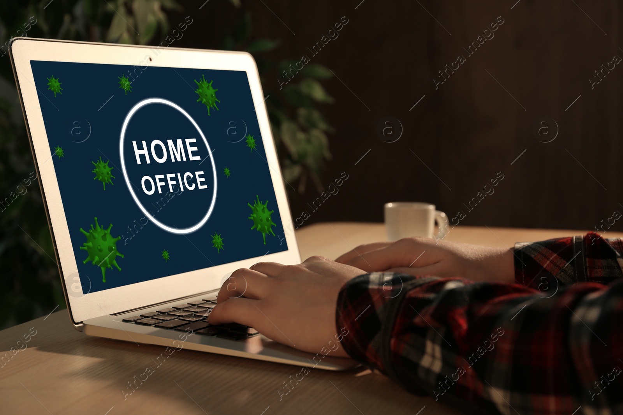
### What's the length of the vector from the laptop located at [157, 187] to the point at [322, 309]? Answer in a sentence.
From the laptop located at [157, 187] to the point at [322, 309] it is 20.9 cm.

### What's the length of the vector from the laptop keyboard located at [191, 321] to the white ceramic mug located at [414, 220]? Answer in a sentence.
From the laptop keyboard located at [191, 321] to the white ceramic mug located at [414, 220] it is 43.2 cm.

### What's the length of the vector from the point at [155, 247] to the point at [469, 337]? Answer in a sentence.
From the point at [155, 247] to the point at [469, 337] it is 28.6 cm.

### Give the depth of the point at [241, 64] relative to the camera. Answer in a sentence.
The point at [241, 64] lies at roughly 77.1 cm from the camera.

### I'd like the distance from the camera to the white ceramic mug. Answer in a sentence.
The distance between the camera and the white ceramic mug comes out to 94.5 cm.

